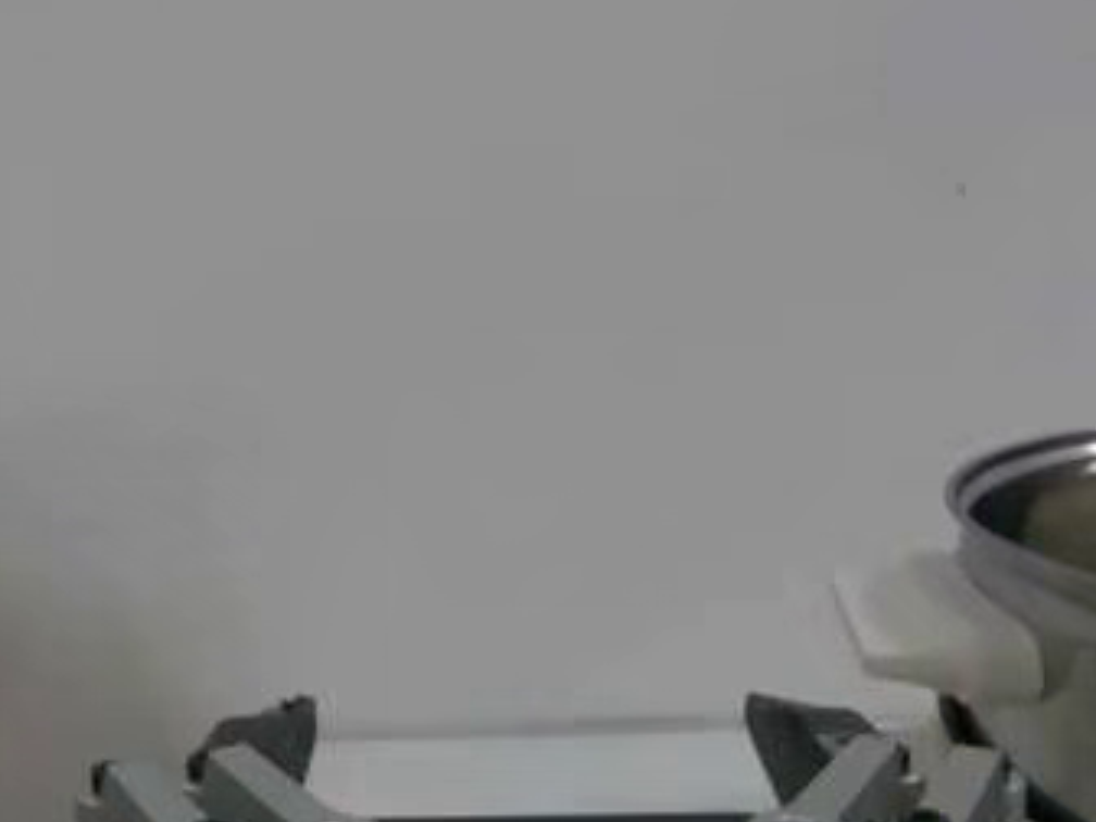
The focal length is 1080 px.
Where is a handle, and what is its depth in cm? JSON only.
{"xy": [937, 637], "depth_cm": 29.2}
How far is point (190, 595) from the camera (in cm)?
72.0
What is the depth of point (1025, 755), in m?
0.293
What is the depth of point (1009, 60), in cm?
59.5
